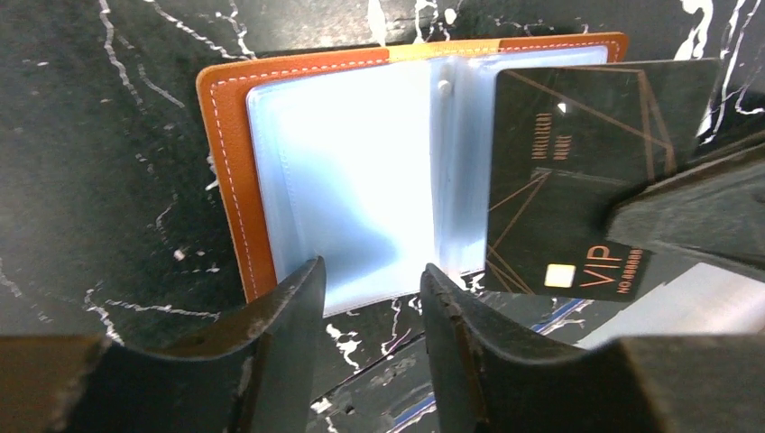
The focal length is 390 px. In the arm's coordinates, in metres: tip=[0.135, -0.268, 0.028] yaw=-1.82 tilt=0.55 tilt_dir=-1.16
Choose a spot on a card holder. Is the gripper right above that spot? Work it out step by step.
Card holder: at (373, 134)
Going straight down, the gripper lands at: (363, 258)
Offset right in the picture ~ 0.005 m
Offset up in the picture ~ 0.050 m
Picture right, in the arm's axes = (cos(yaw), sin(yaw)) = (cos(-1.82), sin(-1.82)) = (-0.247, -0.969)
Picture up, in the arm's axes = (-sin(yaw), cos(yaw)) = (0.969, -0.247)
Move = offset right * picture right + offset up * picture up = 0.005 * (-0.247, -0.969) + 0.050 * (0.969, -0.247) = (0.047, -0.017) m
Target = tip + move = (0.135, -0.268) + (0.047, -0.017) = (0.182, -0.285) m
Length of the move = sqrt(0.047**2 + (-0.017)**2) = 0.050 m
Lined up (within 0.02 m)? 0.050 >= 0.02, so no
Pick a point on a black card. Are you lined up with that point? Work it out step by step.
Black card: at (596, 124)
Going straight down, the gripper lands at: (363, 258)
Offset right in the picture ~ 0.053 m
Offset up in the picture ~ 0.060 m
Picture right, in the arm's axes = (cos(yaw), sin(yaw)) = (cos(-1.82), sin(-1.82)) = (-0.247, -0.969)
Picture up, in the arm's axes = (-sin(yaw), cos(yaw)) = (0.969, -0.247)
Move = offset right * picture right + offset up * picture up = 0.053 * (-0.247, -0.969) + 0.060 * (0.969, -0.247) = (0.045, -0.066) m
Target = tip + move = (0.135, -0.268) + (0.045, -0.066) = (0.180, -0.334) m
Length of the move = sqrt(0.045**2 + (-0.066)**2) = 0.080 m
Lined up (within 0.02 m)? 0.080 >= 0.02, so no
